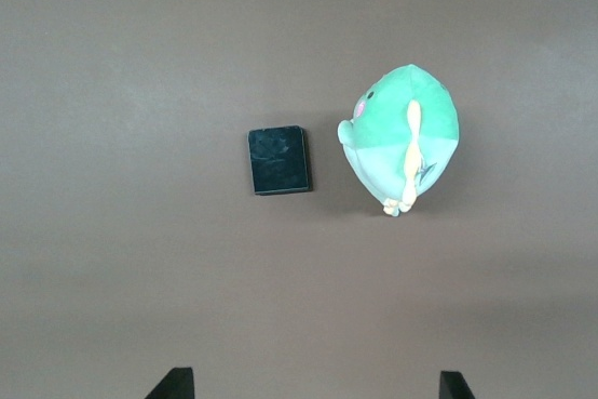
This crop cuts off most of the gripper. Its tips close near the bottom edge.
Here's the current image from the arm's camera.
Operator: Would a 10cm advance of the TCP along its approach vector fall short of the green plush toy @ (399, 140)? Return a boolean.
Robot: True
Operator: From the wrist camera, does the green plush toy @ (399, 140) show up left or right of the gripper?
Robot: Right.
